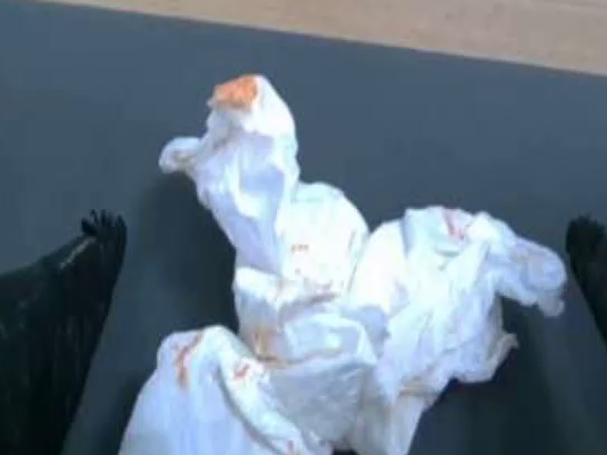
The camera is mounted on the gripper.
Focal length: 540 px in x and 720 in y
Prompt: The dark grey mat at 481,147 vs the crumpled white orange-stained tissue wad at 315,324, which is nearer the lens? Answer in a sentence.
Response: Checking the dark grey mat at 481,147 against the crumpled white orange-stained tissue wad at 315,324, the one with less depth is the crumpled white orange-stained tissue wad.

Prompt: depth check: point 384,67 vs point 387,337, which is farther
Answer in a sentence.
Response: Seen from the camera, of point 384,67 and point 387,337 the further one is point 384,67.

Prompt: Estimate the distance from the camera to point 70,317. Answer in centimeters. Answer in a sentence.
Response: The distance from the camera to point 70,317 is 9.3 cm.

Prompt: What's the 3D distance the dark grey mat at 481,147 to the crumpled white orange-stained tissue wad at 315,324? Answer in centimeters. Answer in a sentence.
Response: The segment joining the dark grey mat at 481,147 and the crumpled white orange-stained tissue wad at 315,324 has a length of 8.9 cm.

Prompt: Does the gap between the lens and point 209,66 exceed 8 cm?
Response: yes

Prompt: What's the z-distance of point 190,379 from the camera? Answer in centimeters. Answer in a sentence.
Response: Looking through the camera, point 190,379 is about 8.4 cm away.

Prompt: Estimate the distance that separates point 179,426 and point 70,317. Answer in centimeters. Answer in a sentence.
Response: Measured point to point, point 179,426 and point 70,317 are 2.7 cm apart.

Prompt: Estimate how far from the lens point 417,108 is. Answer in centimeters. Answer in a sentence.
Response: Along the camera's viewing axis, point 417,108 is 16.0 cm out.

